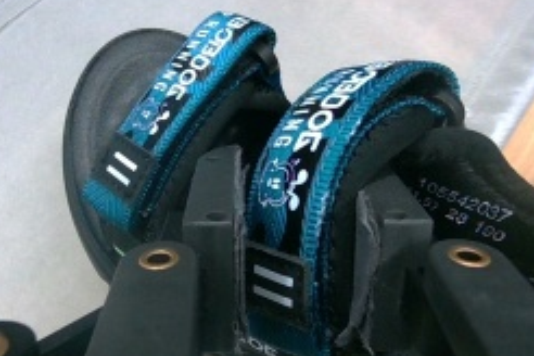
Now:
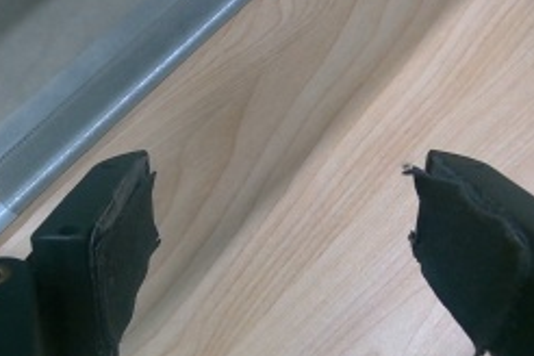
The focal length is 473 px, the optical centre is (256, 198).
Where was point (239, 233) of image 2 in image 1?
out of view
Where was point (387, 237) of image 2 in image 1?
out of view
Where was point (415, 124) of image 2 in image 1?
out of view
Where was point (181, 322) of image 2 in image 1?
out of view
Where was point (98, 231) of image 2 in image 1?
on the gripper
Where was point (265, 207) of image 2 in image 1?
out of view
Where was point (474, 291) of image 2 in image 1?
on the gripper
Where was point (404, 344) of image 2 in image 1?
out of view
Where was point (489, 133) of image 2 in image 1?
out of view
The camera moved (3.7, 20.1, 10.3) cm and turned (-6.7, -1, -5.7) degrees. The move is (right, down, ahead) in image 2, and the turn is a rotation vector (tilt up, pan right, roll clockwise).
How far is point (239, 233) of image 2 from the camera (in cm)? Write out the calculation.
Match in image 1: out of view, so can't triangulate
Depth: about 22.4 cm
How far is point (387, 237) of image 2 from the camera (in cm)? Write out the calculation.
Match in image 1: out of view, so can't triangulate
Depth: about 22.4 cm
